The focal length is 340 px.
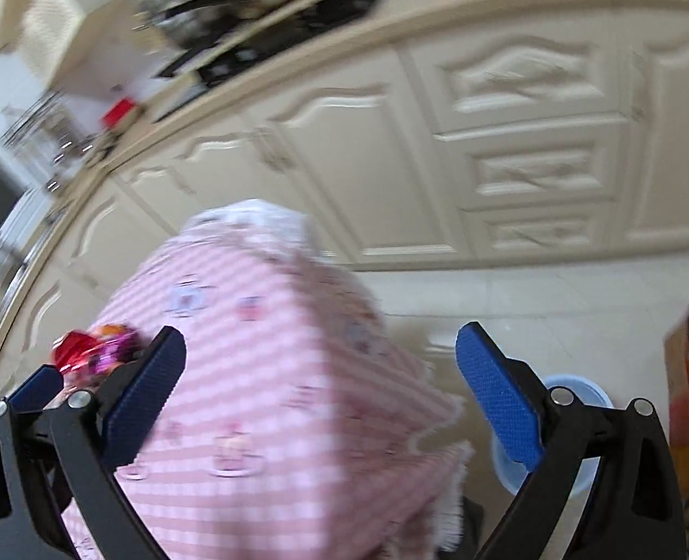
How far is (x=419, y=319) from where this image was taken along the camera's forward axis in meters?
1.047

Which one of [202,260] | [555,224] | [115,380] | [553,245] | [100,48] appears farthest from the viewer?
[100,48]

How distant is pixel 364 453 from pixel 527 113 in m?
0.606

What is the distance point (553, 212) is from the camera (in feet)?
2.299

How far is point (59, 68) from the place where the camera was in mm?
962

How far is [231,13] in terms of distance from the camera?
72.7cm

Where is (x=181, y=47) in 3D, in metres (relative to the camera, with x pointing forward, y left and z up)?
(0.779, 0.506, 0.712)

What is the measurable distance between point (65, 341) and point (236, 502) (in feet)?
1.231

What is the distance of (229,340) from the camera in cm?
32.2

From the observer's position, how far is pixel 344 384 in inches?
10.38

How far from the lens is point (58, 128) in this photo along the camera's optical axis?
3.970 ft

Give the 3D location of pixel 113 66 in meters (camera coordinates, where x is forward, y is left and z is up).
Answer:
(1.234, 1.253, 1.113)

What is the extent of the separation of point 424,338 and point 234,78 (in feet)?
2.927

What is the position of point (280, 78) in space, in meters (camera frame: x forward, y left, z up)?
(0.584, 0.125, 0.402)

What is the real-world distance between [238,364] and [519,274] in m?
0.917

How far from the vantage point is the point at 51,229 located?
0.998 meters

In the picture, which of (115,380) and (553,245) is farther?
(553,245)

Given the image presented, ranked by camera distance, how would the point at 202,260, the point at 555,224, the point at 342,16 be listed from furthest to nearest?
the point at 555,224, the point at 342,16, the point at 202,260

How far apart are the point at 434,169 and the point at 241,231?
446 mm

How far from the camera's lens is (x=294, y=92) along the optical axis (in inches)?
24.21

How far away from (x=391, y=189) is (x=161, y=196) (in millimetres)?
886

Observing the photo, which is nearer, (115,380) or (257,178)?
(115,380)

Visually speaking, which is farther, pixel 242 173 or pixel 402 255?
pixel 402 255
